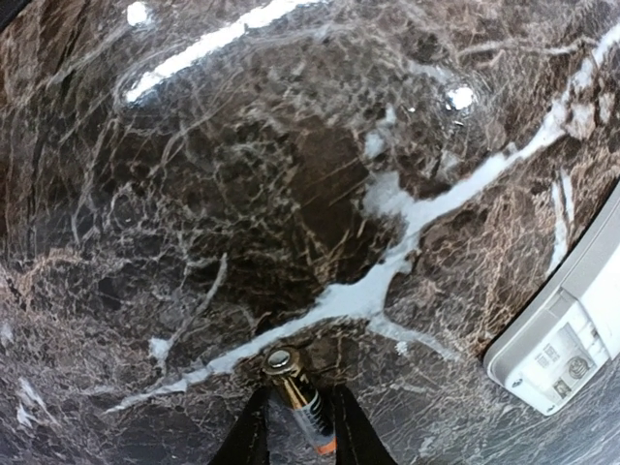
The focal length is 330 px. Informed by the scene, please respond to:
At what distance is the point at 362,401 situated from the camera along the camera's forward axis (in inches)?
3.80

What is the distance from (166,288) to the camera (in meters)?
0.079

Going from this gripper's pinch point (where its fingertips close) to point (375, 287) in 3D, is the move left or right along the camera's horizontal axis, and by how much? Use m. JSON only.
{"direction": "right", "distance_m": 0.018}

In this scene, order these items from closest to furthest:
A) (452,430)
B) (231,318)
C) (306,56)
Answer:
(306,56)
(231,318)
(452,430)

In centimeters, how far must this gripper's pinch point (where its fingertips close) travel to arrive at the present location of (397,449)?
5.3

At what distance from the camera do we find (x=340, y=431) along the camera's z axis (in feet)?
0.256

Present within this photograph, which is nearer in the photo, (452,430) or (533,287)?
(533,287)

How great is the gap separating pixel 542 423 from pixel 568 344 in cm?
7.3

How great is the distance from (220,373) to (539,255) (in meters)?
0.101

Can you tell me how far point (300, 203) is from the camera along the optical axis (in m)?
0.074

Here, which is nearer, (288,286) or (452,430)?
(288,286)

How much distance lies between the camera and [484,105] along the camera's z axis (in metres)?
0.067

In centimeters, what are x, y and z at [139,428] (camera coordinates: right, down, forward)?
(-6.1, 7.3, 9.9)

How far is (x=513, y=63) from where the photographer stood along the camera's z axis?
0.063 meters

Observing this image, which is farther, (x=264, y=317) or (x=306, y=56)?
(x=264, y=317)

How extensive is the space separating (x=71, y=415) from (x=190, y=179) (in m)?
0.113

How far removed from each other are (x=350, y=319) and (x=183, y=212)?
0.163 ft

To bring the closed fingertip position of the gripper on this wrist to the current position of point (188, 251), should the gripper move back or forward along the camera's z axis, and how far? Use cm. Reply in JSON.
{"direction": "back", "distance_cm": 1.7}

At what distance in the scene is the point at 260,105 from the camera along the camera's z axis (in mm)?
66

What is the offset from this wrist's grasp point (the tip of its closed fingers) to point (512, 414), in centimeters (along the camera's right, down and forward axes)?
(9.1, 2.6, 1.5)

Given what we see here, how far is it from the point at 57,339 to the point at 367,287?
9.9cm

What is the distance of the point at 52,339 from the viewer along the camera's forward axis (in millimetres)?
85

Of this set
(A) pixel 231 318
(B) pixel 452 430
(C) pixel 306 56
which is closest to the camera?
(C) pixel 306 56

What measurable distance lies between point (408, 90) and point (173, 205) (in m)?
0.059

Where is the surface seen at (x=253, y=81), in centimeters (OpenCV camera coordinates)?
(-1.0, -3.2, 6.4)

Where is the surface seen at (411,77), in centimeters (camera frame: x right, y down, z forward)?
(2.4, -3.4, 6.5)

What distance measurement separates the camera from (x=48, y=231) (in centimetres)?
7.2
